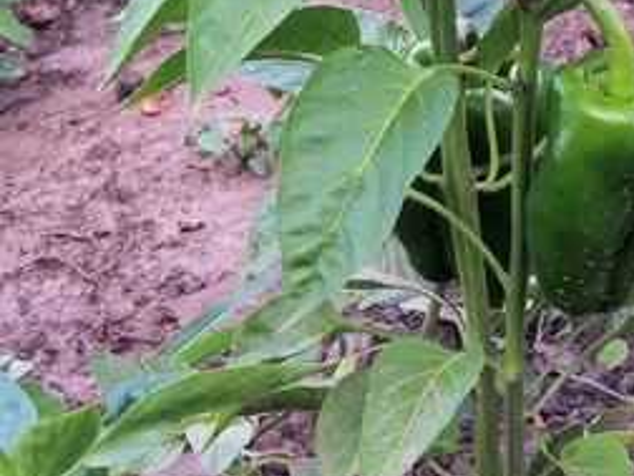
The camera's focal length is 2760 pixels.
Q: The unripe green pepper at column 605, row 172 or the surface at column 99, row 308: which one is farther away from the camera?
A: I think the surface at column 99, row 308.
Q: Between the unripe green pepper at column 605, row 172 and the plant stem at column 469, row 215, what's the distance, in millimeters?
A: About 76 mm, straight-line.
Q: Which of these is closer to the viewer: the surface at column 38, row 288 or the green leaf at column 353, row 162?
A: Should be the green leaf at column 353, row 162.
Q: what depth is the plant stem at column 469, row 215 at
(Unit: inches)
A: That's 44.6 in.
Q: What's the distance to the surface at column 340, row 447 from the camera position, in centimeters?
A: It's about 114.3 cm away.
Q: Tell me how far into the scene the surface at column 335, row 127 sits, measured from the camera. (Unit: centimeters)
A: Roughly 102.3 cm from the viewpoint.
